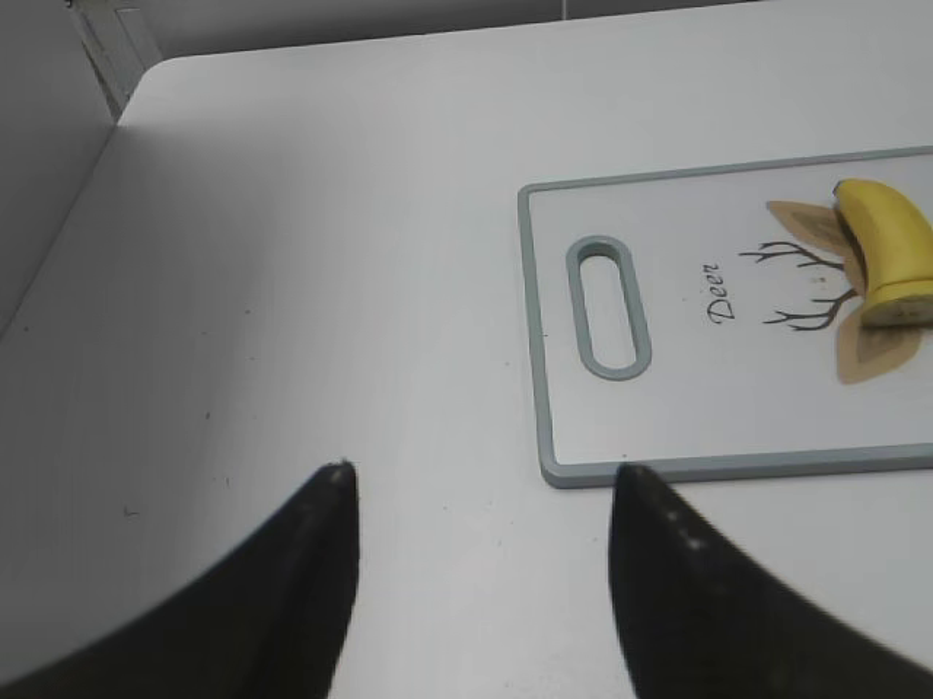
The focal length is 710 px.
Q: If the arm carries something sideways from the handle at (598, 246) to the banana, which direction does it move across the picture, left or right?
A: Right.
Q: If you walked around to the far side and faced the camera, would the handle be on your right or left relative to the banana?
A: Right.
